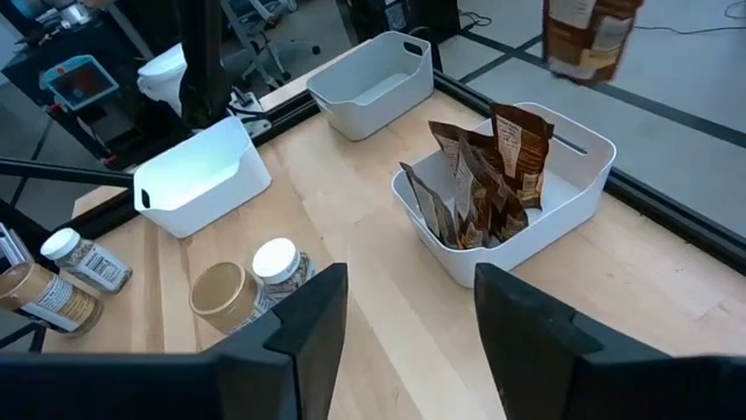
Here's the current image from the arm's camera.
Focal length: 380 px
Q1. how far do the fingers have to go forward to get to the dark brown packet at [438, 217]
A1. ~23.1 cm

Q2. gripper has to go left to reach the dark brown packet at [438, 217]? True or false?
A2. false

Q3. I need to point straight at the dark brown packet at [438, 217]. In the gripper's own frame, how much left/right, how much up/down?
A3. right 4.9 cm and down 7.3 cm

